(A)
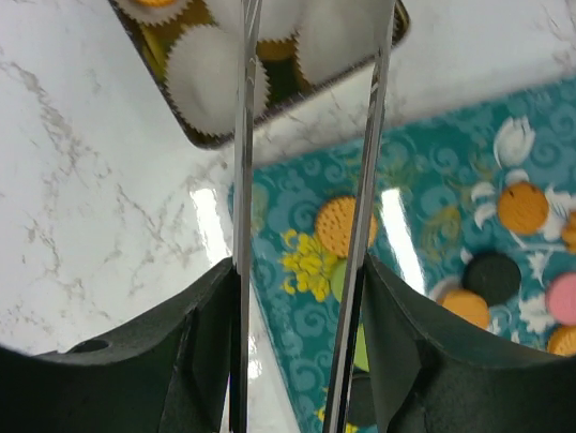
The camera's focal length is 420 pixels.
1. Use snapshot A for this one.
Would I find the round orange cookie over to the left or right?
right
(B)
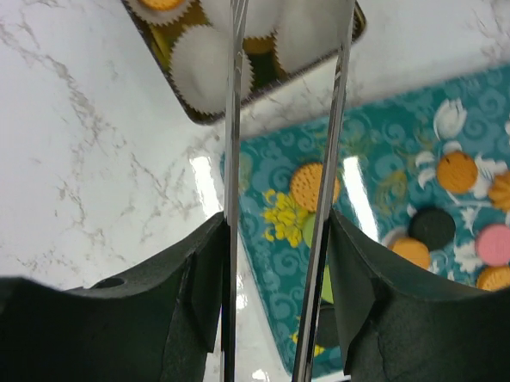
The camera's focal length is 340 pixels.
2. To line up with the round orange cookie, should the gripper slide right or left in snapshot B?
right
